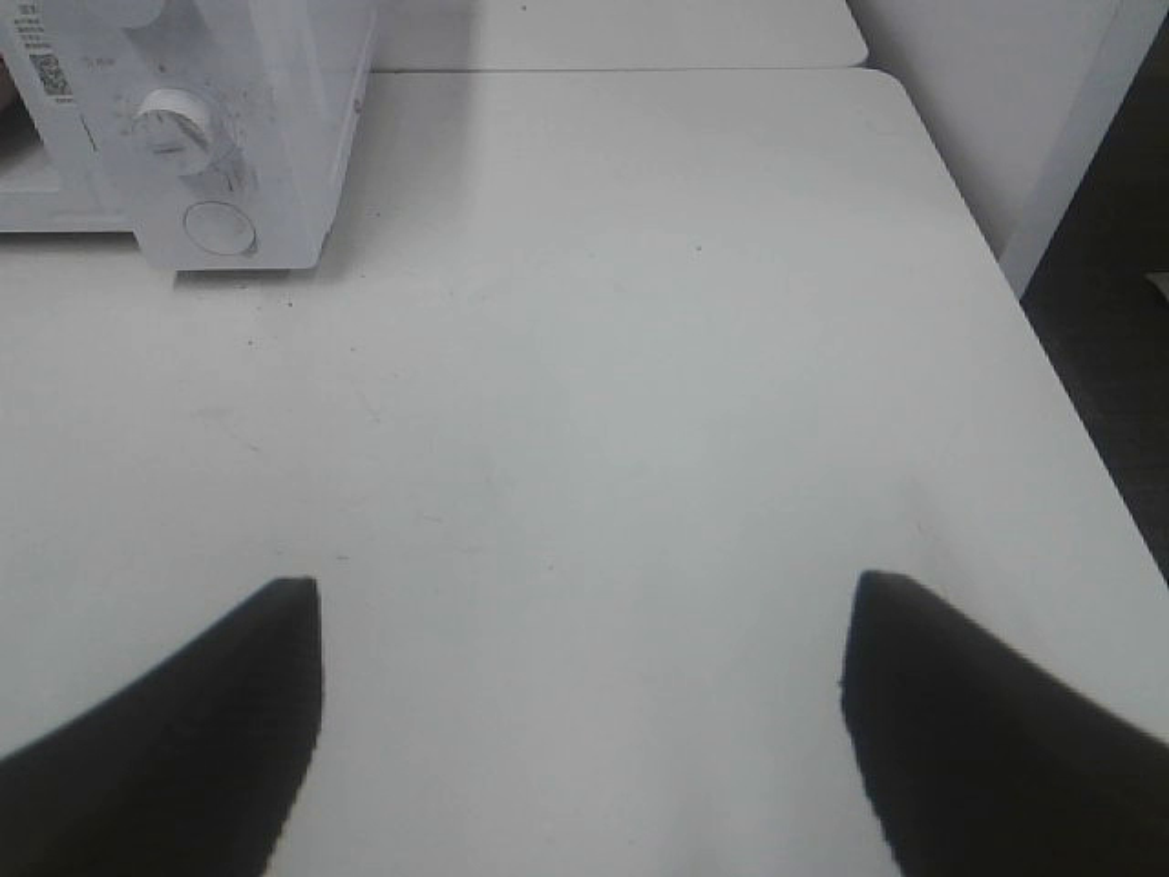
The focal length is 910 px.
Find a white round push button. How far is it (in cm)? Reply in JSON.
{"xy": [221, 223], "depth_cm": 49.0}
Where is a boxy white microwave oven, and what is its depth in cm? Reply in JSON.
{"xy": [240, 110], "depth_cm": 44.1}
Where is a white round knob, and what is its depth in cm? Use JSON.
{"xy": [174, 125], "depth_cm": 42.7}
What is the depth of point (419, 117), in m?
0.65
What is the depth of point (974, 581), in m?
0.41
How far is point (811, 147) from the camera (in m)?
0.64
